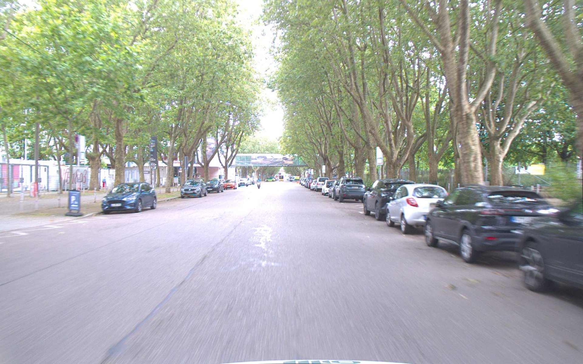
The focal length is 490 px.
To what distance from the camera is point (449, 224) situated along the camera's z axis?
36.3ft

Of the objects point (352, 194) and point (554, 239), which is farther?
point (352, 194)

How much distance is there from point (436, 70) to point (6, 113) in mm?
29161

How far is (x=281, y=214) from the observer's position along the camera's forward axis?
21902 millimetres

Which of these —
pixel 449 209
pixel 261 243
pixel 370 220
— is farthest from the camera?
pixel 370 220

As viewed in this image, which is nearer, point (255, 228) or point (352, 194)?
point (255, 228)

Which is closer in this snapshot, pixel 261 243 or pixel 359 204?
pixel 261 243

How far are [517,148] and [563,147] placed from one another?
500 centimetres

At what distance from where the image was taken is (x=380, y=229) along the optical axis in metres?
16.5

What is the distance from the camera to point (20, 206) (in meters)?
27.2

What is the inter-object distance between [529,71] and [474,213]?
88.0ft

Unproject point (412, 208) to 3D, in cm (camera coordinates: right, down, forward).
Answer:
(357, 86, 1504)

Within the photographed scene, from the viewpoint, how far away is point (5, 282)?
761 centimetres

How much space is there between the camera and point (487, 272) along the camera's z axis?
8.83 m

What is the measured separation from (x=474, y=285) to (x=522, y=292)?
26.7 inches

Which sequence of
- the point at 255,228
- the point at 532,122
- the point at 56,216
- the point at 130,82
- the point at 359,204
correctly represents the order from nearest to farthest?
the point at 255,228 → the point at 56,216 → the point at 130,82 → the point at 359,204 → the point at 532,122

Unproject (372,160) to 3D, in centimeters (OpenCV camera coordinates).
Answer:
(622, -145, 4016)

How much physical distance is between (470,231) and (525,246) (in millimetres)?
2228

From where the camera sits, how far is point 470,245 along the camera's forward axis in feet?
32.3

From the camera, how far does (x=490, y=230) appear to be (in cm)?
900

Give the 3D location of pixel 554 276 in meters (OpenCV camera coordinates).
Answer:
(3.59, 1.29, 6.83)

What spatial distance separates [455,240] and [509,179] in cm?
2568

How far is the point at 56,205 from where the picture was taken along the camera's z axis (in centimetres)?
2815
